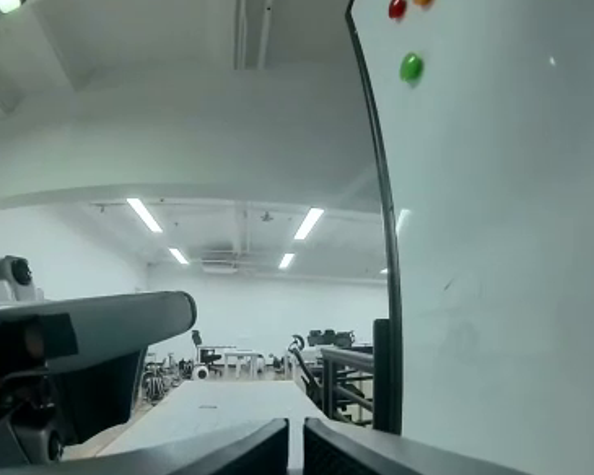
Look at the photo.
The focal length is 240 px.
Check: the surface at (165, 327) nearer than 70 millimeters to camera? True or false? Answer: False.
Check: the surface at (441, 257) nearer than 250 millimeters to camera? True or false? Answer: True.
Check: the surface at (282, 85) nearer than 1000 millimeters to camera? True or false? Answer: False.
